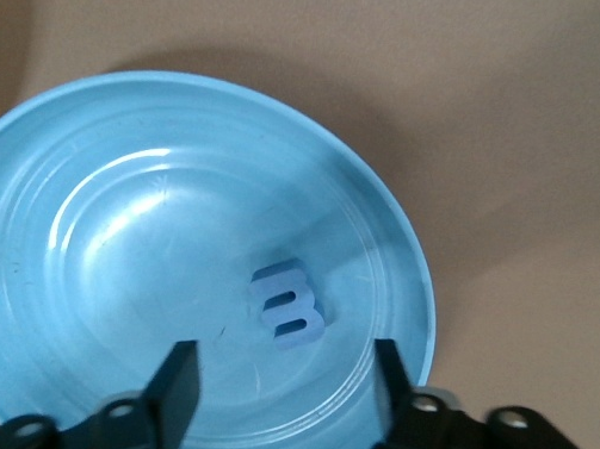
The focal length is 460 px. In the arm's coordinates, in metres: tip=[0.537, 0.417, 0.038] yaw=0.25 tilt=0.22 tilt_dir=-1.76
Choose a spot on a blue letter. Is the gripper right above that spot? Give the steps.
Blue letter: pixel (285, 306)
Where the gripper would land: (295, 312)
Error right in the image: about -0.004 m
Error up in the image: about 0.002 m
Image right, in the arm's axes = (cos(yaw), sin(yaw)) = (cos(0.25), sin(0.25)) = (0.969, 0.247)
Image up, in the arm's axes = (-sin(yaw), cos(yaw)) = (-0.247, 0.969)
Move = error right * image right + error up * image up = -0.004 * (0.969, 0.247) + 0.002 * (-0.247, 0.969) = (-0.004, 0.001) m
Target = tip + move = (0.537, 0.417) + (-0.004, 0.001) = (0.533, 0.418) m
Length of the move = sqrt((-0.004)^2 + 0.001^2) = 0.004 m
Lined up (within 0.02 m)? 0.004 < 0.02, so yes
